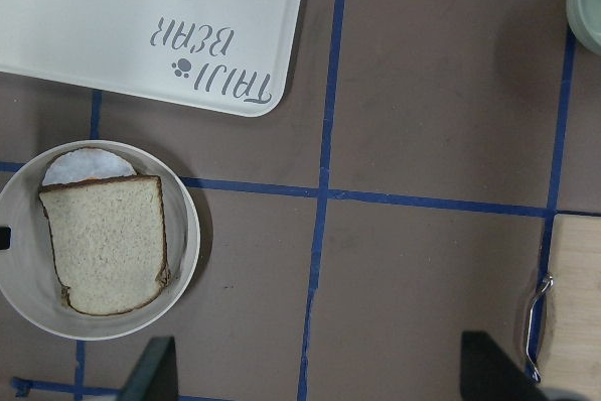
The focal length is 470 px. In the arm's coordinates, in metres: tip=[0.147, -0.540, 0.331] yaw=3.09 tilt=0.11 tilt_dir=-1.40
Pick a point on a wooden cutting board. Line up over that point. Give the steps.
Wooden cutting board: pixel (571, 351)
Going straight down, the gripper lands at: (301, 229)
Offset right in the image ≈ 0.274 m
Offset up in the image ≈ -0.129 m
Image right, in the arm's axes = (cos(yaw), sin(yaw)) = (cos(3.09), sin(3.09)) = (-0.999, 0.052)
Image up, in the arm's axes = (-sin(yaw), cos(yaw)) = (-0.052, -0.999)
Move = offset right · image right + offset up · image up = 0.274 · (-0.999, 0.052) + (-0.129) · (-0.052, -0.999) = (-0.267, 0.143) m
Target = tip + move = (0.147, -0.540) + (-0.267, 0.143) = (-0.120, -0.397) m
Distance to move = √((-0.267)² + 0.143²) = 0.303 m
Lined up before moving (within 0.02 m)? 0.303 ≥ 0.02, so no
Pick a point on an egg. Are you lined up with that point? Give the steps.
Egg: pixel (83, 164)
Going straight down, the gripper lands at: (301, 229)
Offset right in the image ≈ -0.224 m
Offset up in the image ≈ 0.073 m
Image right, in the arm's axes = (cos(yaw), sin(yaw)) = (cos(3.09), sin(3.09)) = (-0.999, 0.052)
Image up, in the arm's axes = (-sin(yaw), cos(yaw)) = (-0.052, -0.999)
Move = offset right · image right + offset up · image up = -0.224 · (-0.999, 0.052) + 0.073 · (-0.052, -0.999) = (0.220, -0.085) m
Target = tip + move = (0.147, -0.540) + (0.220, -0.085) = (0.367, -0.625) m
Distance to move = √(0.220² + (-0.085)²) = 0.236 m
Lined up (within 0.02 m)? 0.236 ≥ 0.02, so no
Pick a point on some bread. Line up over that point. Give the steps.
Bread: pixel (105, 221)
Going straight down, the gripper lands at: (301, 229)
Offset right in the image ≈ -0.201 m
Offset up in the image ≈ 0.015 m
Image right, in the arm's axes = (cos(yaw), sin(yaw)) = (cos(3.09), sin(3.09)) = (-0.999, 0.052)
Image up, in the arm's axes = (-sin(yaw), cos(yaw)) = (-0.052, -0.999)
Move = offset right · image right + offset up · image up = -0.201 · (-0.999, 0.052) + 0.015 · (-0.052, -0.999) = (0.200, -0.025) m
Target = tip + move = (0.147, -0.540) + (0.200, -0.025) = (0.347, -0.565) m
Distance to move = √(0.200² + (-0.025)²) = 0.202 m
Lined up before moving (within 0.02 m)? 0.202 ≥ 0.02, so no
